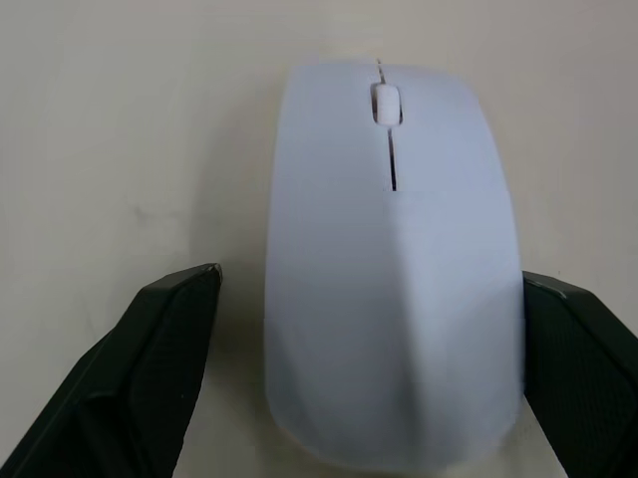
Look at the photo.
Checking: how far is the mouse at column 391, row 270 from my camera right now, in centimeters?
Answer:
7.8 cm.
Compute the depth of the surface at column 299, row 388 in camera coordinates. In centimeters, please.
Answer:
7.7 cm.
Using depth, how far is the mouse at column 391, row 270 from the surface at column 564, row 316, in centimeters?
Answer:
3.3 cm.
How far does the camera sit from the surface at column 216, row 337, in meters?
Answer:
0.089 m.
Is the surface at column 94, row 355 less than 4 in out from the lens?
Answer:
Yep.
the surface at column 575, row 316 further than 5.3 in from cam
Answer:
Nope.
